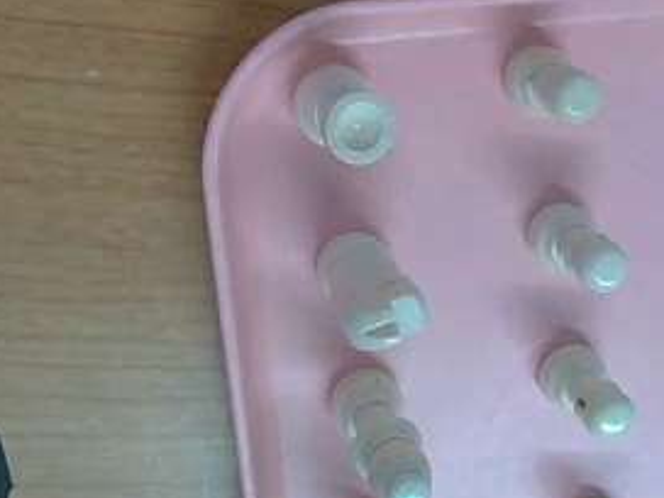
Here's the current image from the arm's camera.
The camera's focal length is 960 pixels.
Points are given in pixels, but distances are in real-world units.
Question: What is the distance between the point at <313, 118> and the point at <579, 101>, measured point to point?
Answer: 5.5 centimetres

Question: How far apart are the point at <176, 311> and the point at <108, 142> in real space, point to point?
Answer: 3.9 centimetres

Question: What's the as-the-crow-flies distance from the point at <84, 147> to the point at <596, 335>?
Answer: 12.6 centimetres

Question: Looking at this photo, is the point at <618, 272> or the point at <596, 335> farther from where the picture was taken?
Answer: the point at <596, 335>

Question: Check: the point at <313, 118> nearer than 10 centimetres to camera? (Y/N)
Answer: N

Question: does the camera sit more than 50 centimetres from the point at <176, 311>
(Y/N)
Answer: N

